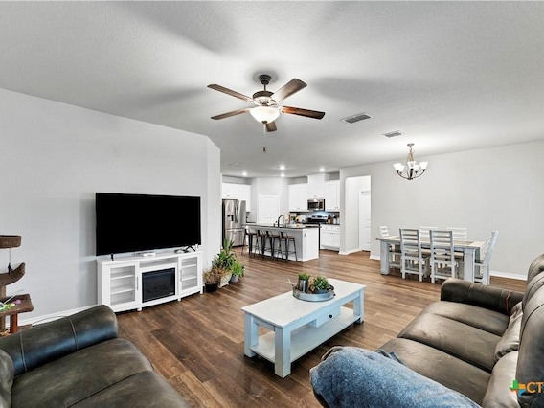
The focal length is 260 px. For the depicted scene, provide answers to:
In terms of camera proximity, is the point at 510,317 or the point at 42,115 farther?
the point at 42,115

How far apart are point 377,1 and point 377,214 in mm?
6045

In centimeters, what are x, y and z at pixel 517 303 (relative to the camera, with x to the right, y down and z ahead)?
(197, 79, 201)

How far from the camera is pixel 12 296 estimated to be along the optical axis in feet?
9.05

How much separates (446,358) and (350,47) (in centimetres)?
226

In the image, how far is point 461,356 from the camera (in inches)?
60.1

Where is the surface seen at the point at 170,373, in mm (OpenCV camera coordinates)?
(-836, 1412, 2247)

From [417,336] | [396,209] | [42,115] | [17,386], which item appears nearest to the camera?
[17,386]

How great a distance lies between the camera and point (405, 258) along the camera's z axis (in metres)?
5.11

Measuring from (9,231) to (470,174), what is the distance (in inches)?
299

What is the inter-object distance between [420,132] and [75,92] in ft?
15.7

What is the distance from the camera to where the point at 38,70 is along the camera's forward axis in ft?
8.51

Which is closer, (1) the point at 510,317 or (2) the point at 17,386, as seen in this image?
(2) the point at 17,386

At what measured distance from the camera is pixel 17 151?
10.3ft

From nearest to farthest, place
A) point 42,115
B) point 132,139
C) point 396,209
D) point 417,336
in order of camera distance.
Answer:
point 417,336, point 42,115, point 132,139, point 396,209

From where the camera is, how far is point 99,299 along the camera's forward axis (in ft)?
11.6

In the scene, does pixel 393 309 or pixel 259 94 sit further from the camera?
pixel 393 309

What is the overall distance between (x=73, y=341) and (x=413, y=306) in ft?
12.3

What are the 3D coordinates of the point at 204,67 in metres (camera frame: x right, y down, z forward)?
(-0.60, -1.24, 2.43)

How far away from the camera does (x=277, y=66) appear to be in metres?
2.37

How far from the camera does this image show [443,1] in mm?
1590

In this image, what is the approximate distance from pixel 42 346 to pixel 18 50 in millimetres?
2308

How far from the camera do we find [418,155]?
6069 millimetres
